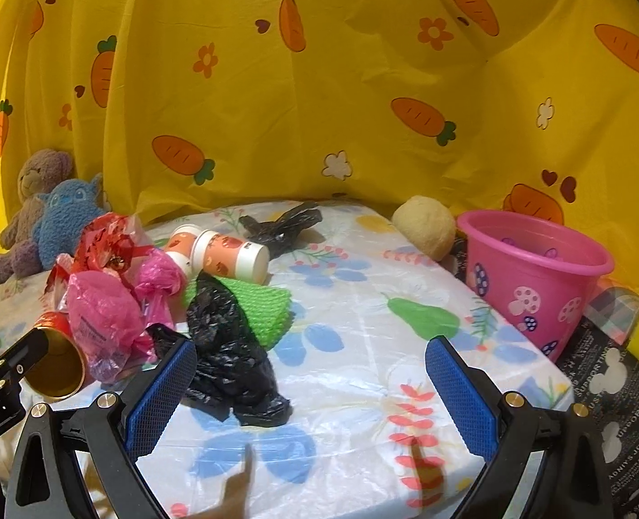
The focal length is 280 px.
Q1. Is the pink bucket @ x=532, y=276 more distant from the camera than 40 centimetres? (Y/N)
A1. N

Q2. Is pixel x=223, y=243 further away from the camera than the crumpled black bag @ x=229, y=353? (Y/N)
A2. Y

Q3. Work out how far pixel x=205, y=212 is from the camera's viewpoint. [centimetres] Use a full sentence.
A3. From the lens, pixel x=205, y=212 is about 61.2 centimetres away.

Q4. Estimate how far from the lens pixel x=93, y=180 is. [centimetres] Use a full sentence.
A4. The distance between the lens and pixel x=93, y=180 is 46.4 centimetres.

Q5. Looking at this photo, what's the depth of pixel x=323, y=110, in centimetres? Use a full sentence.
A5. Pixel x=323, y=110 sits 48.5 centimetres from the camera.

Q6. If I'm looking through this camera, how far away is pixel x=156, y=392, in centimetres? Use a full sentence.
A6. The camera is separated from pixel x=156, y=392 by 7.0 centimetres.

